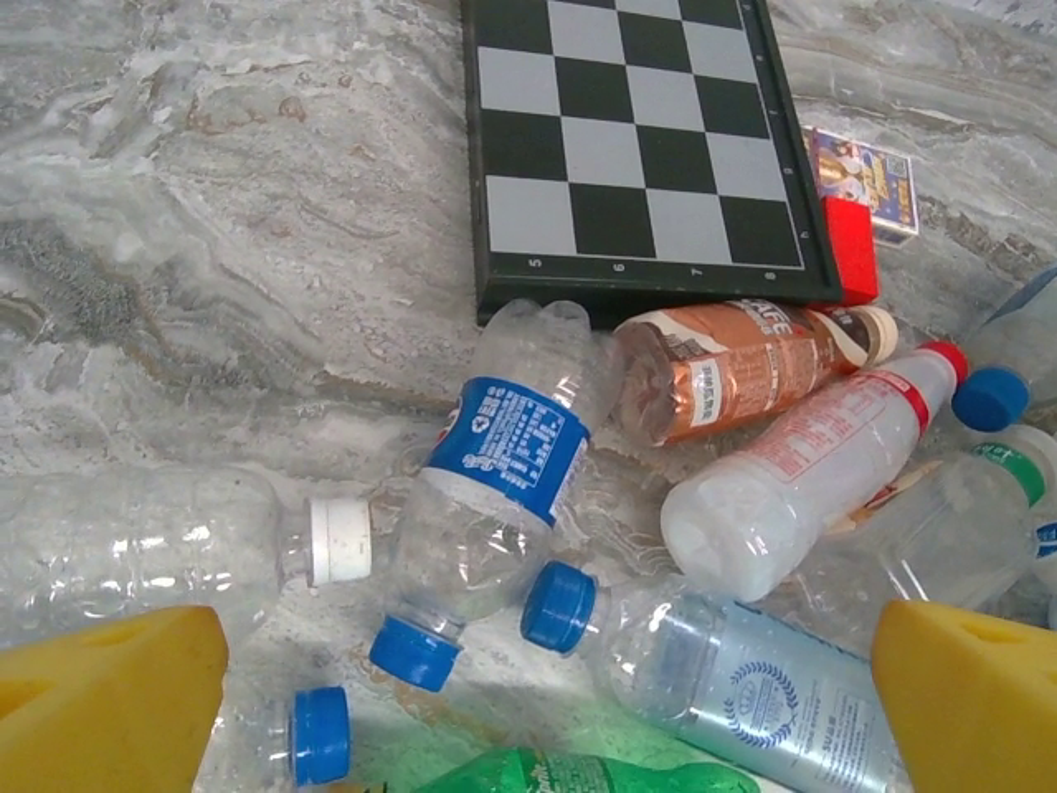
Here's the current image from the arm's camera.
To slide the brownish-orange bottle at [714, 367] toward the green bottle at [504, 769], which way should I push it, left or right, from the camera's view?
left
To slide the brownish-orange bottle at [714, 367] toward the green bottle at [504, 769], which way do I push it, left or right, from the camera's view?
left
